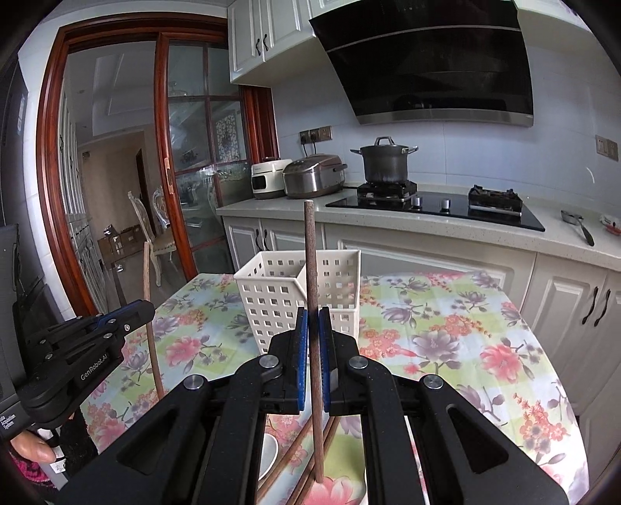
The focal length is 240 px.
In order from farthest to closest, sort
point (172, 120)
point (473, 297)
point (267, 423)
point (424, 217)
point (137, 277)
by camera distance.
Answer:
point (137, 277), point (172, 120), point (424, 217), point (473, 297), point (267, 423)

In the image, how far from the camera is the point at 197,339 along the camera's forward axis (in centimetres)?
39.1

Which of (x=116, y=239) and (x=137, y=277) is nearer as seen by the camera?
(x=137, y=277)

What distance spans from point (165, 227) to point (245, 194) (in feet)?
6.66

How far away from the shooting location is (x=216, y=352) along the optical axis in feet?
1.17

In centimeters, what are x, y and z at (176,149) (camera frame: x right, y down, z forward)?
(-83.0, -65.5, 119.3)

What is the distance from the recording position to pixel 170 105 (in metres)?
1.06

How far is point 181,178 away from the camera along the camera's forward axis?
1268 millimetres

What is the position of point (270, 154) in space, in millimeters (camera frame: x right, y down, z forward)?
(-305, -751, 1633)

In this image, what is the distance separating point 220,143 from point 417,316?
5.220 feet

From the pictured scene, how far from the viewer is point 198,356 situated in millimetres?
346

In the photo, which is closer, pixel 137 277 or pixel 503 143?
pixel 503 143

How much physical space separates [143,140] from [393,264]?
5.37 m

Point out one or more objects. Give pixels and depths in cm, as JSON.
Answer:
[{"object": "basket", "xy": [299, 295], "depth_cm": 26.9}, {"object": "white bowl", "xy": [268, 455], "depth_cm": 18.1}]

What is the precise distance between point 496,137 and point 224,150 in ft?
5.36

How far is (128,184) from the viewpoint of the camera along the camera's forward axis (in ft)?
13.54

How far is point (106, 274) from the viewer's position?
9.718ft

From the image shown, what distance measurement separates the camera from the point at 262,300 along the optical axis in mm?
289
